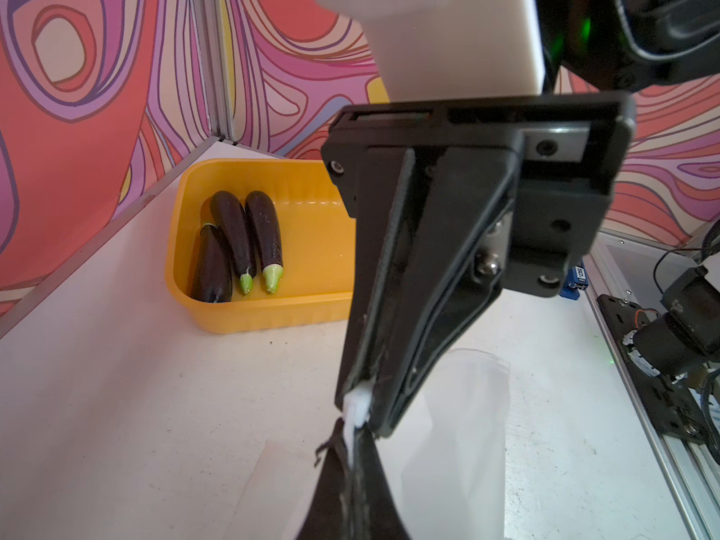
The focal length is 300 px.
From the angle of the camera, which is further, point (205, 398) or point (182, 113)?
point (182, 113)

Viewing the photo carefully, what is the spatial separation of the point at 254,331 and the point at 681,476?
0.493 meters

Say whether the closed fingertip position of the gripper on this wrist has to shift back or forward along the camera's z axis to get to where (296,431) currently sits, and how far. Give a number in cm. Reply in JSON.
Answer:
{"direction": "forward", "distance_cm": 19.2}

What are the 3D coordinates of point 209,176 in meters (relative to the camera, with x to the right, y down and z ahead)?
(-0.212, -0.124, 0.415)

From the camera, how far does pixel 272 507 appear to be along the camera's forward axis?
249 mm

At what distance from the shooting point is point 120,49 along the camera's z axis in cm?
37.8

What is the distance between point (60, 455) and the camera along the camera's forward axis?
0.239m

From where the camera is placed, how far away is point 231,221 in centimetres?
39.3

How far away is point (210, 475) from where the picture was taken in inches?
9.96

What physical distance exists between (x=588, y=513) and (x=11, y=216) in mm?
645

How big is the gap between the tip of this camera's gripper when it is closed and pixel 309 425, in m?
0.223

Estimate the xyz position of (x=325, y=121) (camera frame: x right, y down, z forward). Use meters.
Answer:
(-0.070, -0.278, 0.595)

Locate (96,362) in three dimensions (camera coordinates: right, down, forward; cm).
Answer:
(-26.1, 8.5, 28.9)

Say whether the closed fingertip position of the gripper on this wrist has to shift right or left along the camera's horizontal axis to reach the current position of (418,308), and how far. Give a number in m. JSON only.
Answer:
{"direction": "right", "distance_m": 0.020}

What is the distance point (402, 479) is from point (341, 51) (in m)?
0.581

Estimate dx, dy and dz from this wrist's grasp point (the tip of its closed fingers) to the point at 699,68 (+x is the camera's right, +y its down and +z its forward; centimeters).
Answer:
(13.2, -12.0, 2.1)

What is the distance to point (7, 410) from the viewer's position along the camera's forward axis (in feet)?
0.819

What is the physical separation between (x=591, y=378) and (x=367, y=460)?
0.449 m

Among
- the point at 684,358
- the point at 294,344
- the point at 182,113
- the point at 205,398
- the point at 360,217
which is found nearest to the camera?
the point at 360,217

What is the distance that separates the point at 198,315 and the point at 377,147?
271mm

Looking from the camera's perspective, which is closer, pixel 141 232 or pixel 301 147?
pixel 141 232

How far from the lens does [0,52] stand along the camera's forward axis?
265mm

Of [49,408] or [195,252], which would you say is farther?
[195,252]

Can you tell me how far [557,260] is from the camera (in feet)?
0.385

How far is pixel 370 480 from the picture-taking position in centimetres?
7.0

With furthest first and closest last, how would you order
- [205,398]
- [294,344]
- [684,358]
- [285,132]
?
1. [285,132]
2. [684,358]
3. [294,344]
4. [205,398]

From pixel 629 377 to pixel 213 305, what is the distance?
52.2cm
